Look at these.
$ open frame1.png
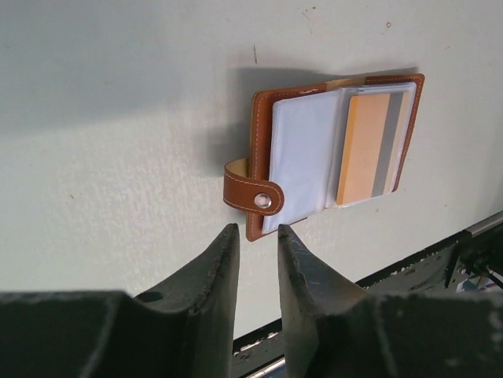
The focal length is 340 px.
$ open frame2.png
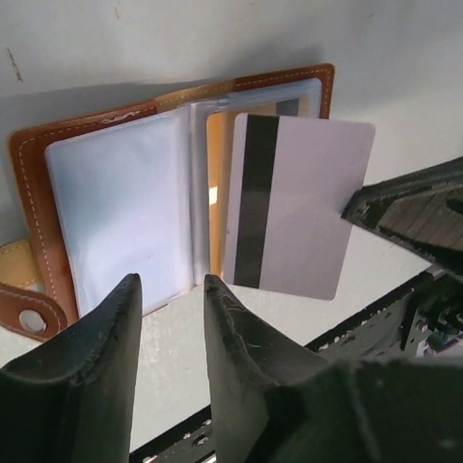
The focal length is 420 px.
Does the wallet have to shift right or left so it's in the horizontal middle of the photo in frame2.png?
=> Right
